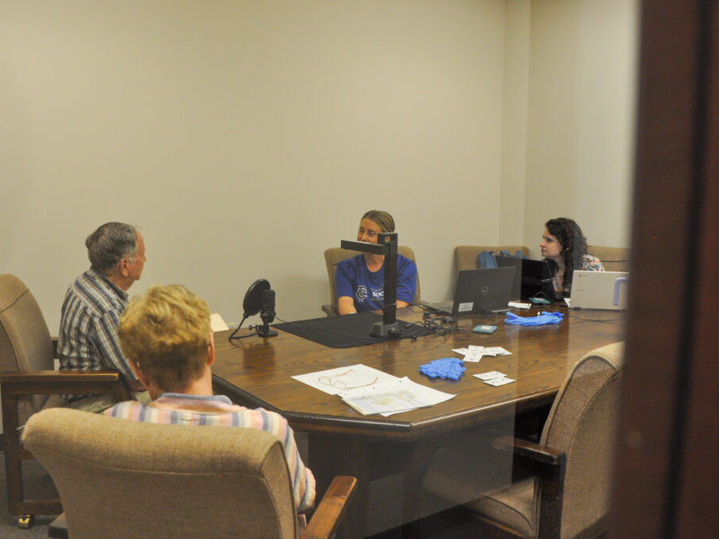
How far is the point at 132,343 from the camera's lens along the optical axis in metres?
1.17

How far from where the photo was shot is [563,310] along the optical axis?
9.44 ft

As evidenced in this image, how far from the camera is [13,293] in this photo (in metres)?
2.29

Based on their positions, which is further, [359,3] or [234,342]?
[359,3]

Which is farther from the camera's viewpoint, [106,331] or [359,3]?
[359,3]

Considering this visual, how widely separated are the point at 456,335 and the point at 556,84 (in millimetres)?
1755

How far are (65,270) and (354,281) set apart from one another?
145cm

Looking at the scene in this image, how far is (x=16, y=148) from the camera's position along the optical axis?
284 centimetres

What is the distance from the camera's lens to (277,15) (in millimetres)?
3526

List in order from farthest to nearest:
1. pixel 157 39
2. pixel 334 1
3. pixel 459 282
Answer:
pixel 334 1, pixel 157 39, pixel 459 282

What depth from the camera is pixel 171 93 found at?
10.6ft

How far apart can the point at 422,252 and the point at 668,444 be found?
3996 mm

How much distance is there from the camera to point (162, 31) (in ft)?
10.4

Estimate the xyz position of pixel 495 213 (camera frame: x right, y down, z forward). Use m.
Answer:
(0.82, -0.34, 3.71)

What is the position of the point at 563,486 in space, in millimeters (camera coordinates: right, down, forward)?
(489, 521, 1483)

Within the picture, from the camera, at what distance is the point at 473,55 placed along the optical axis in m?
4.21

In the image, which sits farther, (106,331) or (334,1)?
(334,1)

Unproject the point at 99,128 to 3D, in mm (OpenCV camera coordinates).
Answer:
(-1304, -709, 3039)

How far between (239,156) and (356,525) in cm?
228

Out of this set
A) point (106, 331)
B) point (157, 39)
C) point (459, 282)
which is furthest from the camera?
point (157, 39)

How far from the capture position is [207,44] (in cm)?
331

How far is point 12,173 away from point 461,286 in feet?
7.05

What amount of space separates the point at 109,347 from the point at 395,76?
107 inches
